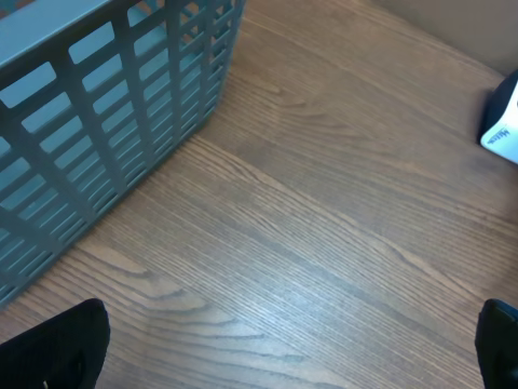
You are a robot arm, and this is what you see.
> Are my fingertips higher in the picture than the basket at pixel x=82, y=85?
no
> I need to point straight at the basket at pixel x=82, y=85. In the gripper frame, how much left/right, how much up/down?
left 108 mm / up 43 mm
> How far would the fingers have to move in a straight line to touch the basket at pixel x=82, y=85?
167 mm
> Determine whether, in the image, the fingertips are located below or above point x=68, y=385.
above
